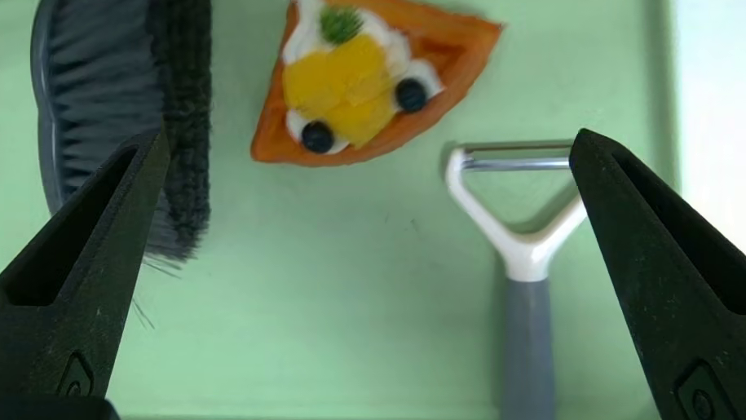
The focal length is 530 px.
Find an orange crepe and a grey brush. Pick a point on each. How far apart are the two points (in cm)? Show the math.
Orange crepe: at (452, 38), depth ≈ 19.5 cm
Grey brush: at (123, 24), depth ≈ 20.9 cm
Offset across the image ≈ 12.7 cm
Depth offset = 20.9 - 19.5 = 1.4 cm
Distance = sqrt(offset across the image^2 + depth offset^2) = sqrt(12.7^2 + 1.4^2) = 12.8 cm
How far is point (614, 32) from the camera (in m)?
0.210
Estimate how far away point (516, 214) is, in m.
0.237
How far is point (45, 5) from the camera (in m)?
0.228
